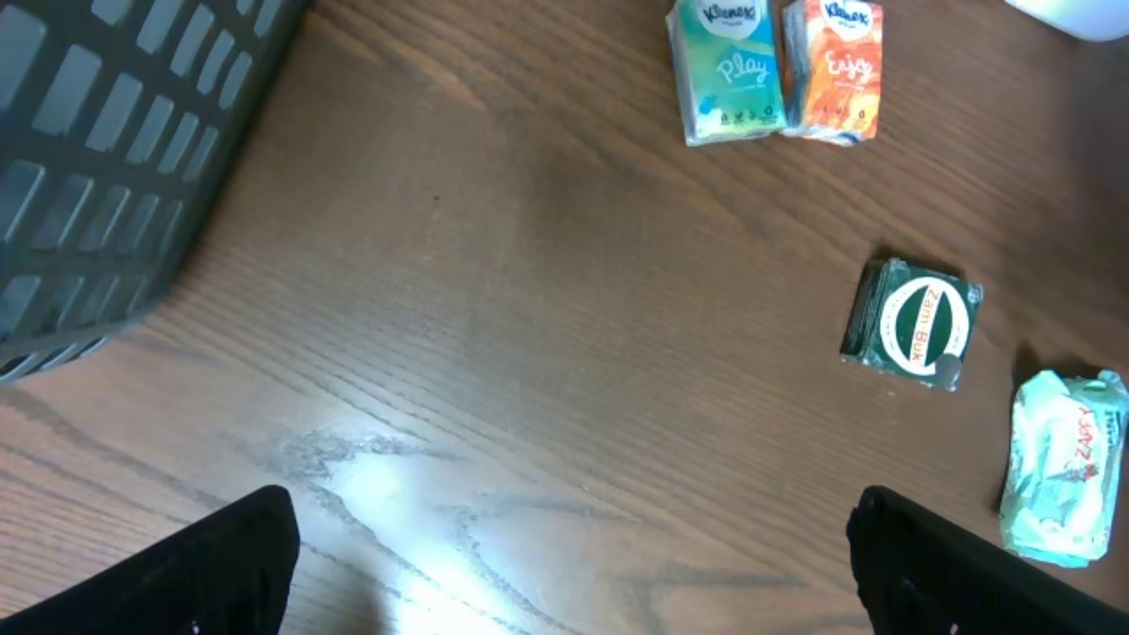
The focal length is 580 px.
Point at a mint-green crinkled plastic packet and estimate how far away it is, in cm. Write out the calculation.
Position in the image: (1068, 413)
Edges: (1052, 561), (1074, 379)
Size in pixels = √((1074 - 1052)² + (561 - 379)²) = 183 px
True size ≈ 10.9 cm
Depth = focal length · true size / size in pixels = 580 · 10.9 / 183 = 34.5 cm
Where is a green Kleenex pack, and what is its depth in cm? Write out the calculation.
Position in the image: (724, 34)
Edges: (676, 74), (777, 61)
Size in pixels = √((777 - 676)² + (74 - 61)²) = 102 px
True size ≈ 5.3 cm
Depth = focal length · true size / size in pixels = 580 · 5.3 / 102 = 30.1 cm
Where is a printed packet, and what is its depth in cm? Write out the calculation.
Position in the image: (833, 27)
Edges: (792, 73), (881, 73)
Size in pixels = 881 - 792 = 89 px
True size ≈ 5.0 cm
Depth = focal length · true size / size in pixels = 580 · 5.0 / 89 = 32.6 cm
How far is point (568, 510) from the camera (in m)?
0.33
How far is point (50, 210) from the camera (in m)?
0.18
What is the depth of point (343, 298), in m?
0.31
